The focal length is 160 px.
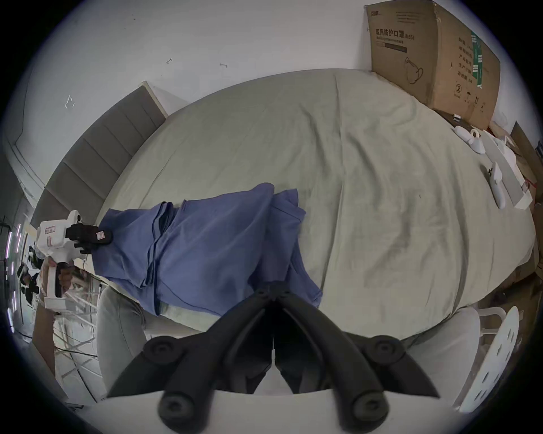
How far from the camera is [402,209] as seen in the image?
0.571 ft

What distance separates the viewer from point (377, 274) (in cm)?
14.8

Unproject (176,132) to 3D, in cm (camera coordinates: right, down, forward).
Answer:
(-40.6, -36.0, 54.7)

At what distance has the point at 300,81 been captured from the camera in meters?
0.532

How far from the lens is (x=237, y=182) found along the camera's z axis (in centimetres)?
27.5

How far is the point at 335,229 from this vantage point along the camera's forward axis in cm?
18.6

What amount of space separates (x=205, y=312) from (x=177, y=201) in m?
0.227

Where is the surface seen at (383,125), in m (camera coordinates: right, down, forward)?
(0.255, -0.210, 0.269)

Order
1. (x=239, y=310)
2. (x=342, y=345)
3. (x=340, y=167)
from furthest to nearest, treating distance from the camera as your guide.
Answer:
(x=340, y=167)
(x=239, y=310)
(x=342, y=345)

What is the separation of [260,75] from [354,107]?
77.9 centimetres

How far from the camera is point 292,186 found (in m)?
0.239

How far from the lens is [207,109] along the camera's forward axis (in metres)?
0.589

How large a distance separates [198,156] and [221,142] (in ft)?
0.230

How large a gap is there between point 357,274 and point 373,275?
0.020 m

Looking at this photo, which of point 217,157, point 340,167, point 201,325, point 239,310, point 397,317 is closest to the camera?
point 239,310

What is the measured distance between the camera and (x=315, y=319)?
0.211 ft

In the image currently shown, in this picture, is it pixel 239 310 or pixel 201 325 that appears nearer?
pixel 239 310

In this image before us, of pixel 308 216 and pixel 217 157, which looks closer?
pixel 308 216

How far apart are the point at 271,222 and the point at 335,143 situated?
20.3 cm

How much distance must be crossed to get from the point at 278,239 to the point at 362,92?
0.582 metres

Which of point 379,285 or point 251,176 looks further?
point 251,176

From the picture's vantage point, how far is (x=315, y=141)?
280 mm

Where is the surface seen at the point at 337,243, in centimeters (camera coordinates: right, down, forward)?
(7.7, 3.1, 17.7)
